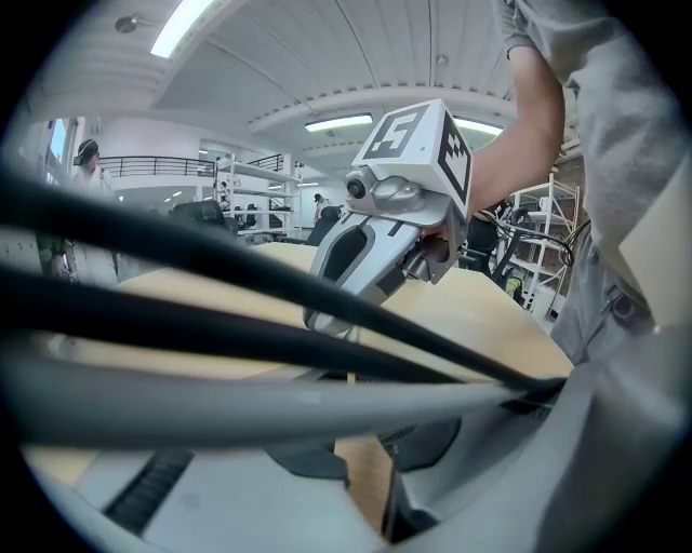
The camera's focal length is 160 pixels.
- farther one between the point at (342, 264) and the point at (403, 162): the point at (342, 264)
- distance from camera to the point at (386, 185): 12.5 centimetres
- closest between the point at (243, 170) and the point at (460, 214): the point at (460, 214)
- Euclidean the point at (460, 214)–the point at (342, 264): 11.3 centimetres
